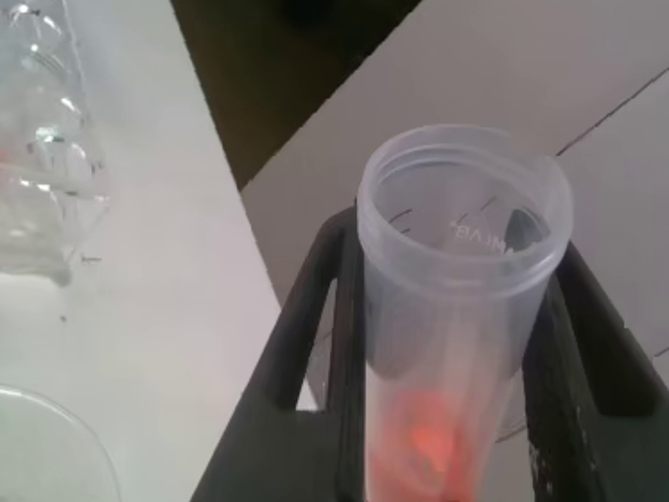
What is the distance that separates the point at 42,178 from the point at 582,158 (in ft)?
2.936

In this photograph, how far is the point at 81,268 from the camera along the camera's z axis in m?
0.366

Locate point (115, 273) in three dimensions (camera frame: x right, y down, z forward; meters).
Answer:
(-0.137, 0.014, 0.381)

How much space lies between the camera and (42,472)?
11.11 inches

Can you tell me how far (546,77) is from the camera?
99.7 cm

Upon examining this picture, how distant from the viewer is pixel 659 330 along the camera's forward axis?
2.983 feet

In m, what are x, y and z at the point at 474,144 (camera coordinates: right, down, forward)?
(0.027, -0.021, 0.111)

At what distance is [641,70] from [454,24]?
1.146 feet

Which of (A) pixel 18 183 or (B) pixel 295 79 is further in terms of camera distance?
(B) pixel 295 79

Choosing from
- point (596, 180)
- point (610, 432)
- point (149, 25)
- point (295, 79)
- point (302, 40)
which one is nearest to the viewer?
point (610, 432)

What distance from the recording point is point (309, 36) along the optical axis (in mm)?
3196

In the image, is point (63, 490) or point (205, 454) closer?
point (63, 490)

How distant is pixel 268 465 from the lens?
0.072 m

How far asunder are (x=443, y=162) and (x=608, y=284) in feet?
3.155

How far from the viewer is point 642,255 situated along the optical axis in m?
0.926

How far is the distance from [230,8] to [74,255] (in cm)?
265.7

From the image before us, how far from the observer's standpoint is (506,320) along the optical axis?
0.097m

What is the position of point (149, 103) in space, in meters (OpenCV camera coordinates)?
(-0.157, -0.127, 0.518)

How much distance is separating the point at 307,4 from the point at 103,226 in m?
3.079

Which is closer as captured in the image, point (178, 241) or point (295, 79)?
point (178, 241)

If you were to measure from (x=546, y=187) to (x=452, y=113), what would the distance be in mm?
1048

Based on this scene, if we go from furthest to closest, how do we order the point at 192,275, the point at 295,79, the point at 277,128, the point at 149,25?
the point at 295,79, the point at 277,128, the point at 149,25, the point at 192,275

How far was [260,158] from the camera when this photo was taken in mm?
2151
